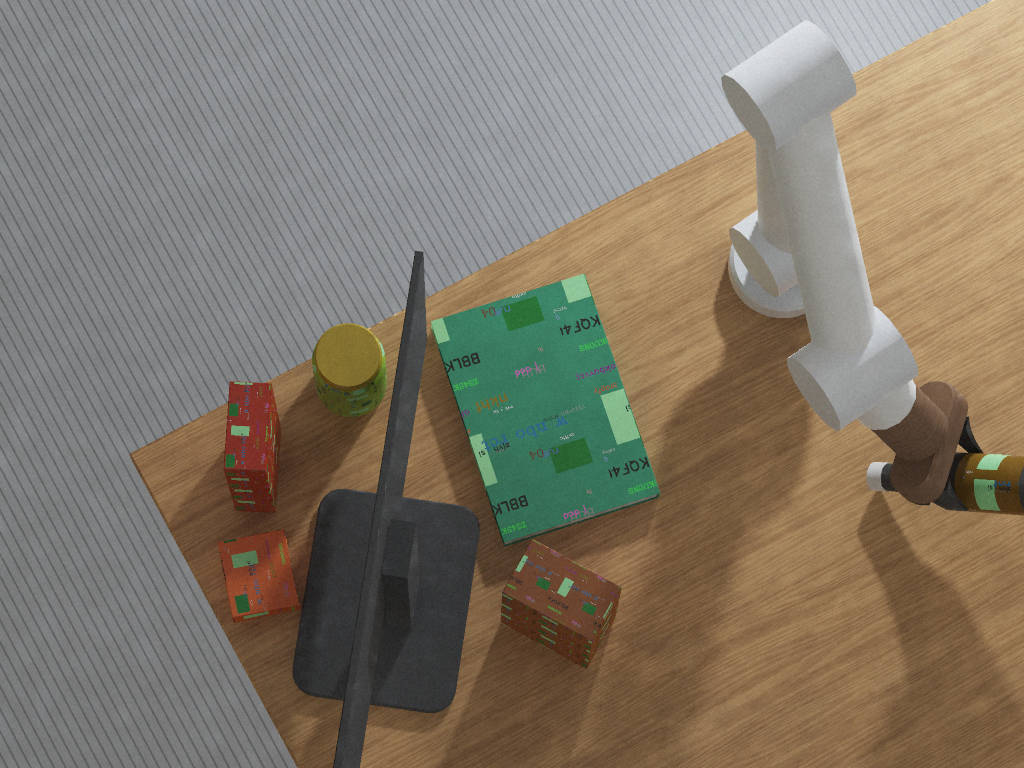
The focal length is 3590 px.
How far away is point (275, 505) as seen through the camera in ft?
12.25

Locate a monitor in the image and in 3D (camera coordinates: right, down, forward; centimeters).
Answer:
(397, 577), at (-11.0, 18.6, 344.8)

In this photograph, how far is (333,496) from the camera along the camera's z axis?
373.8cm

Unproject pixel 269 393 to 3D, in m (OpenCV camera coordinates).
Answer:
(-0.241, 0.009, 3.574)

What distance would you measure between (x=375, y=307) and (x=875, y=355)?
1.22m

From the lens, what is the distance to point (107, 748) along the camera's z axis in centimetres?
440.8

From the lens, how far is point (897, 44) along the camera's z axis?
4.65 m

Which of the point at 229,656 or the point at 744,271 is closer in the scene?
the point at 744,271

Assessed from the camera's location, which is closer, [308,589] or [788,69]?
[788,69]

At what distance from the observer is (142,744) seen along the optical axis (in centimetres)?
440.9

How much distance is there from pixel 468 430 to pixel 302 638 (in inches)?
10.91

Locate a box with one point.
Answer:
(559, 604)

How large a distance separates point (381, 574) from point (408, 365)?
0.21 metres

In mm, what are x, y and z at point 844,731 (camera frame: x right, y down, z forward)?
(342, 358, 3694)

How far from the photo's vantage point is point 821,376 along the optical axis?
3445mm

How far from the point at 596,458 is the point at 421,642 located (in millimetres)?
265

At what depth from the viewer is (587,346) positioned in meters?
3.77

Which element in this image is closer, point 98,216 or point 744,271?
point 744,271

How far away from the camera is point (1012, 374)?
3791 mm
